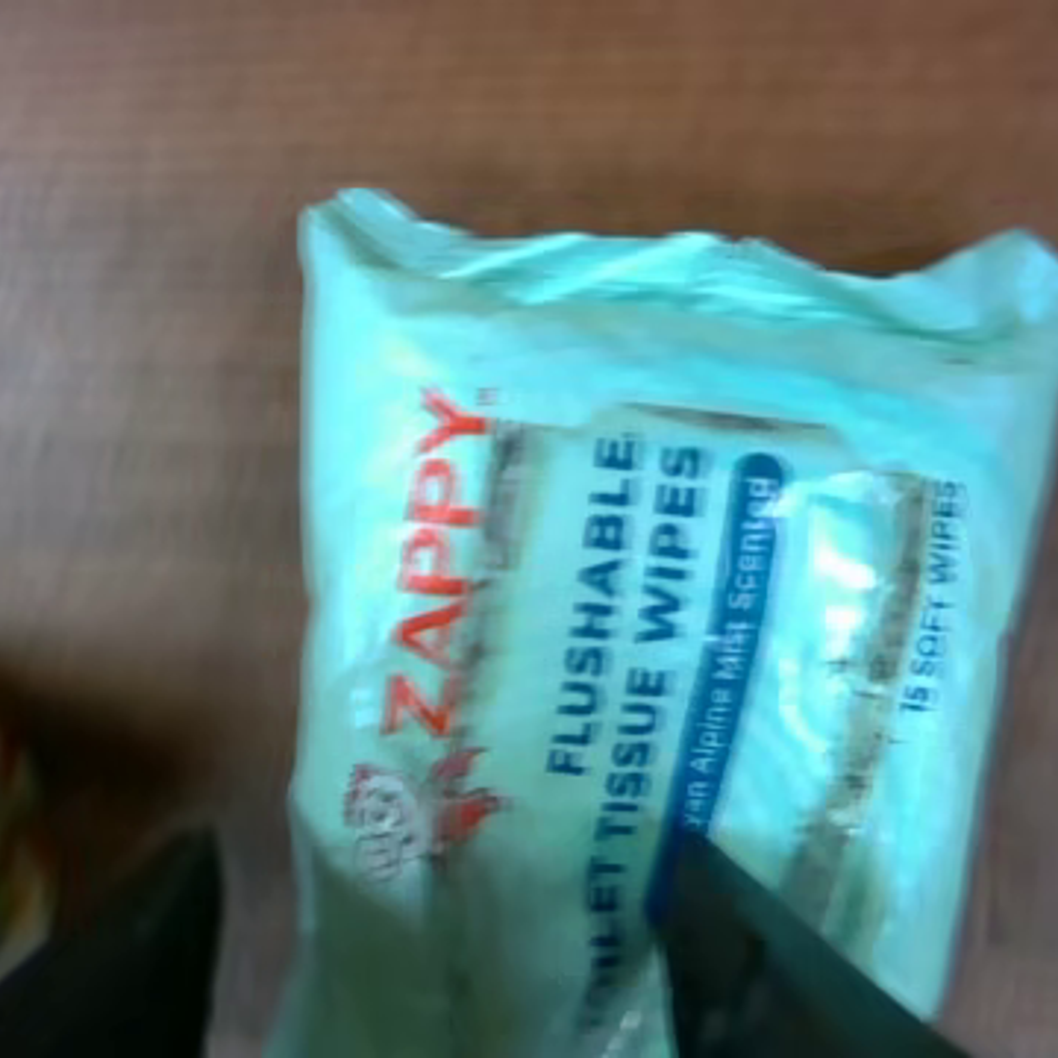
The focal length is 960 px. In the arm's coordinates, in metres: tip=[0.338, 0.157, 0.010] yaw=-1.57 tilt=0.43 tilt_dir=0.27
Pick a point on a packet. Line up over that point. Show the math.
Packet: pixel (680, 451)
Where the gripper would land: (438, 877)
Gap right in the image ≈ 0.022 m
Gap up in the image ≈ 0.042 m
Image right, in the arm's axes = (cos(yaw), sin(yaw)) = (cos(-1.57), sin(-1.57)) = (0.001, -1.000)
Image up, in the arm's axes = (-sin(yaw), cos(yaw)) = (1.000, 0.001)
Move = gap right × image right + gap up × image up = 0.022 × (0.001, -1.000) + 0.042 × (1.000, 0.001) = (0.042, -0.022) m
Target = tip + move = (0.338, 0.157) + (0.042, -0.022) = (0.380, 0.135) m
Length of the move = √(0.042² + (-0.022)²) = 0.047 m
Lined up to begin with (within 0.02 m)? 0.047 ≥ 0.02, so no
